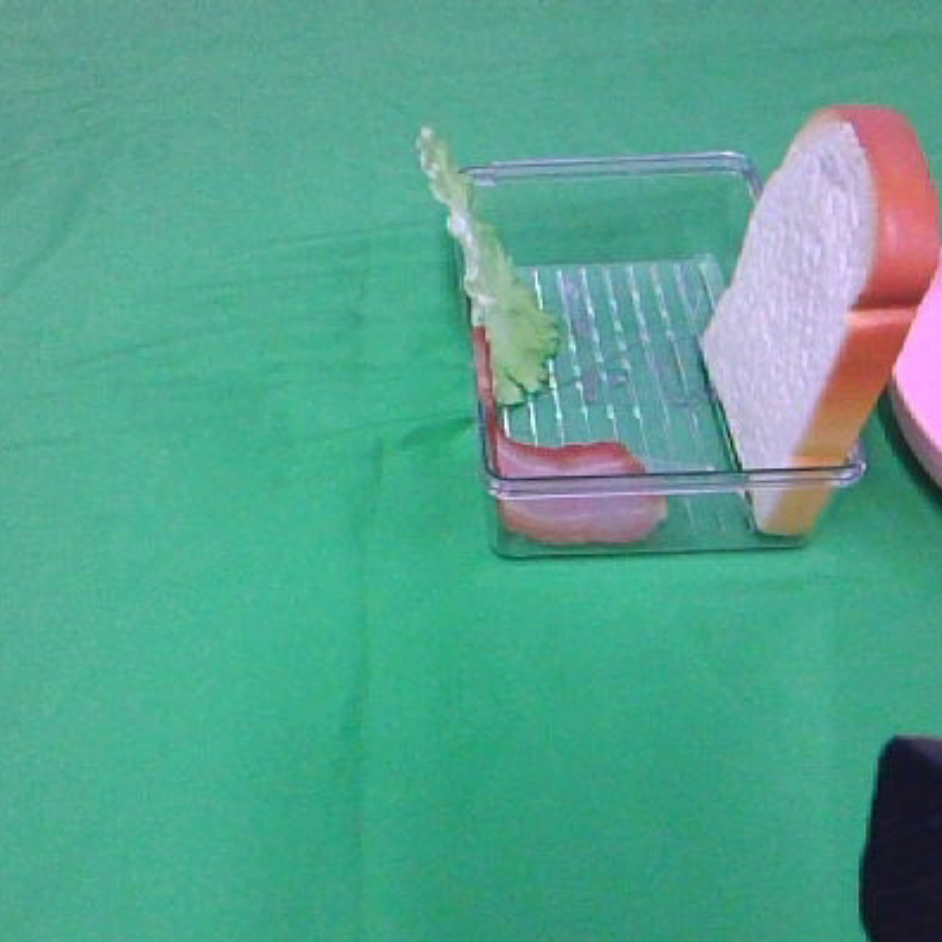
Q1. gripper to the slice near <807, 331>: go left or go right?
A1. Right.

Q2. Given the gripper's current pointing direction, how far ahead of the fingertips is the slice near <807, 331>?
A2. About 11.6 inches.

